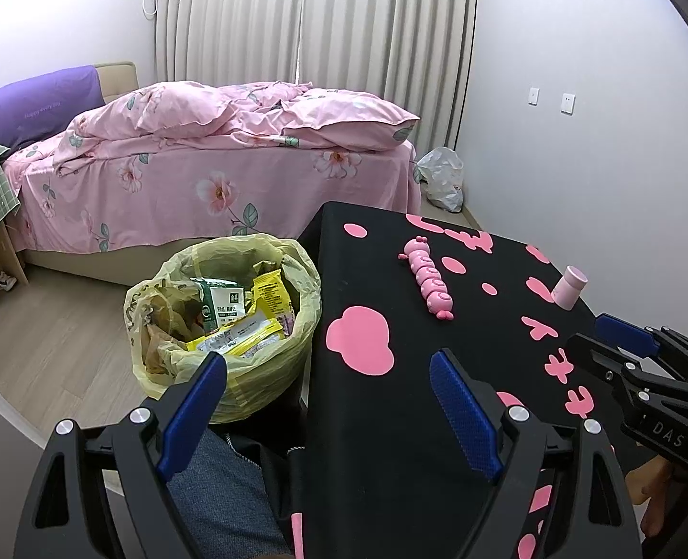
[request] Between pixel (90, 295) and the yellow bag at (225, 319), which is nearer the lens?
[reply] the yellow bag at (225, 319)
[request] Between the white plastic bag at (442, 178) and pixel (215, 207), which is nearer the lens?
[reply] pixel (215, 207)
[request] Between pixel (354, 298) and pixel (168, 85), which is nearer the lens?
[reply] pixel (354, 298)
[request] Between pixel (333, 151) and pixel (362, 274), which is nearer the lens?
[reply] pixel (362, 274)
